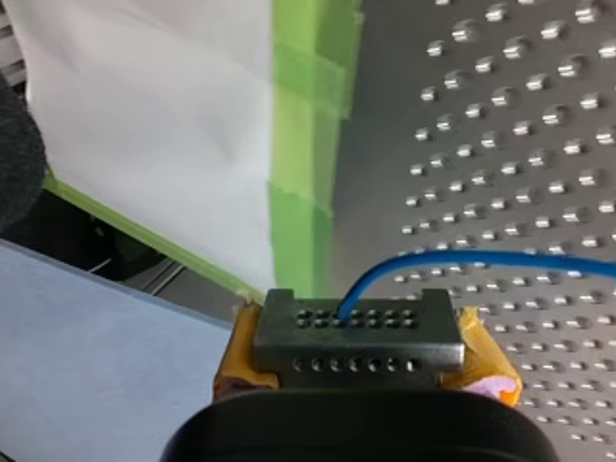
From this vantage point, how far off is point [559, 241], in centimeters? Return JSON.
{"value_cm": 24.5}
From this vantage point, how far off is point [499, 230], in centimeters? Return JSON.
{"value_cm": 26.1}
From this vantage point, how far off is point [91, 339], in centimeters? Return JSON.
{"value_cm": 52.9}
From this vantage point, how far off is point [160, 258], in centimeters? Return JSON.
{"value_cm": 101.9}
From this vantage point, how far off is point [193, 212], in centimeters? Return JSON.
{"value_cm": 41.9}
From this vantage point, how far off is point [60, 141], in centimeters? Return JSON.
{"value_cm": 48.7}
